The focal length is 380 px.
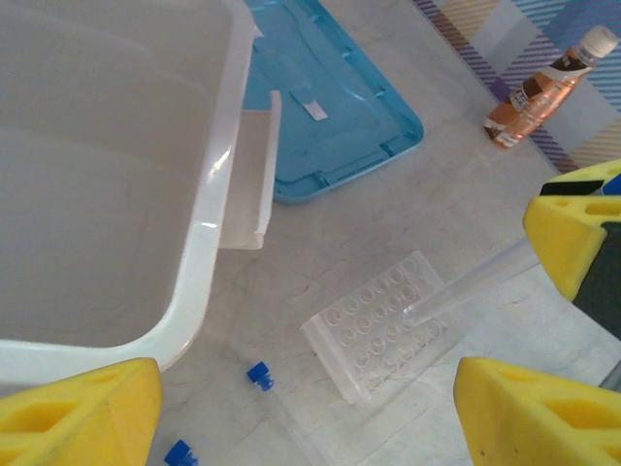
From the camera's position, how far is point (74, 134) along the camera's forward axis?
330 millimetres

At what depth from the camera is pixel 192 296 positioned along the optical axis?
144 millimetres

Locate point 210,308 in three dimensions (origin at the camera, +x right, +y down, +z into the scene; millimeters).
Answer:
(-79, 61, 315)

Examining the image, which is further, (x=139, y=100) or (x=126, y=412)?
(x=139, y=100)

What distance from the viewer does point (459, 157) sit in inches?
19.78

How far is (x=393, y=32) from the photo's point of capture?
591 millimetres

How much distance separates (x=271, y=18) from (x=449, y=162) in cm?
30.2

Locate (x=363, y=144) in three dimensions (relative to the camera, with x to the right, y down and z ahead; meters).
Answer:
(0.069, -0.106, 0.448)

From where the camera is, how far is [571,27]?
1.819 ft

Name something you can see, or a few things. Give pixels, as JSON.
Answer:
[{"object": "clear tube rack", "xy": [383, 325]}]

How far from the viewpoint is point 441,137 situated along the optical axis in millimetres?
509

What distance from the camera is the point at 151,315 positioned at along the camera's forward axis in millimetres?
295

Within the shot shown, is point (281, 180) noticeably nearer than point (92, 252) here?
No

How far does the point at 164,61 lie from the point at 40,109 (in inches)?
4.98

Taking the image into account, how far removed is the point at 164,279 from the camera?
0.310 meters

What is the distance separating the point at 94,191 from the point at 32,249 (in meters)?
0.067

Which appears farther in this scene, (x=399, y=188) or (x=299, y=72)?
(x=299, y=72)

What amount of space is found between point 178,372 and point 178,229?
0.119 metres
